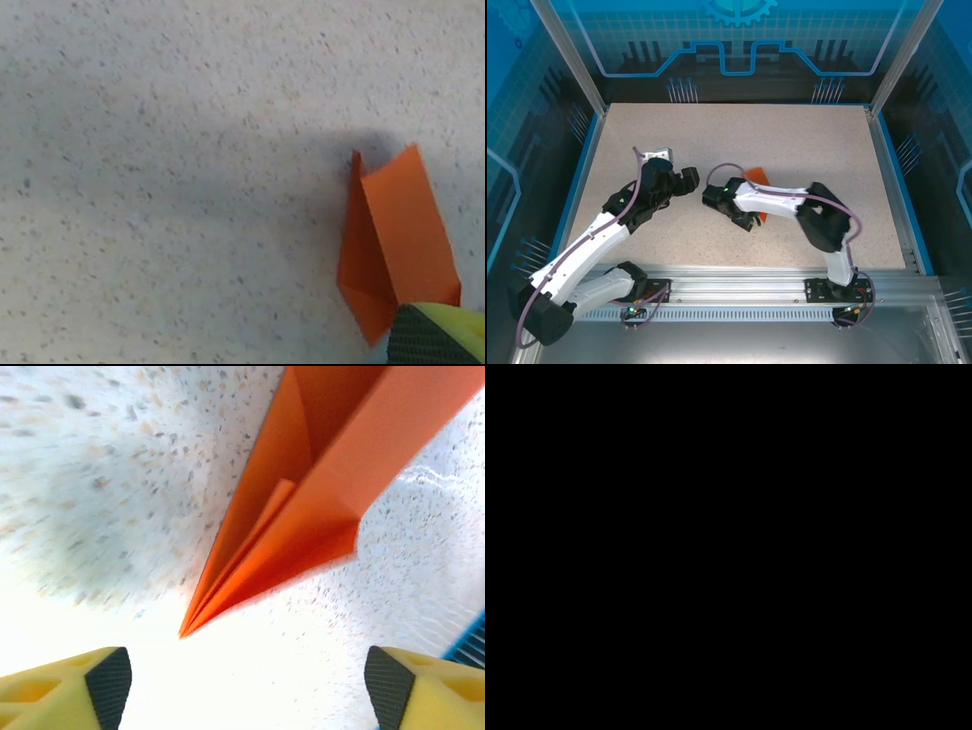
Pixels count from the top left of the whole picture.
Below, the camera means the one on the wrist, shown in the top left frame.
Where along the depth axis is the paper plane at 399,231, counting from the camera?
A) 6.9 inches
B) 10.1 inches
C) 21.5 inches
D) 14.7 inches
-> D
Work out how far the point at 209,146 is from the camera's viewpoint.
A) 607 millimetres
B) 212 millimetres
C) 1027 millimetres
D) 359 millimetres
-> D
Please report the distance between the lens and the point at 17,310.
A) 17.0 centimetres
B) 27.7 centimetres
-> B
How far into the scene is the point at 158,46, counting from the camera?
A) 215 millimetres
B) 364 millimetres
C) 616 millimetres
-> B
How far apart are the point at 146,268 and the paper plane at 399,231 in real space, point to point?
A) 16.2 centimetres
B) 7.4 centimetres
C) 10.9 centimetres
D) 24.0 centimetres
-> A
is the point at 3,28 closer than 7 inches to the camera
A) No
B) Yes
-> A
